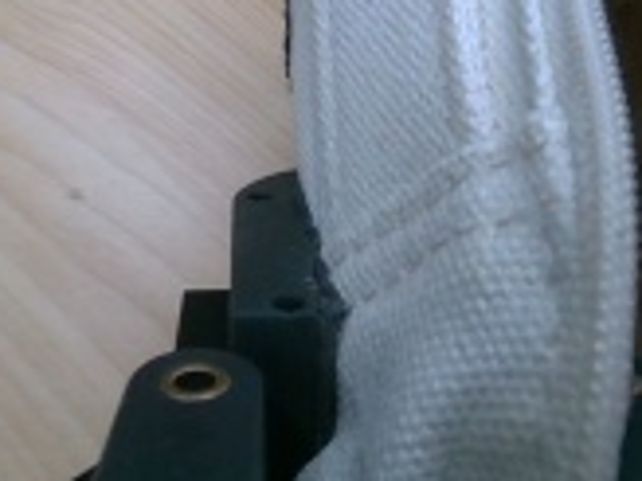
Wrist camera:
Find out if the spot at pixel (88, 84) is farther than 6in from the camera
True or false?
true
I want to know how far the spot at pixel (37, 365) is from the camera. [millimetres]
205
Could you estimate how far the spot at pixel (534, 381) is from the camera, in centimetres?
6.4
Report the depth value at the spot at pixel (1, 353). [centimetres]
20.4
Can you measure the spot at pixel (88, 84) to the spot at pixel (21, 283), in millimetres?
70
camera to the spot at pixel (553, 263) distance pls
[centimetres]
6.4
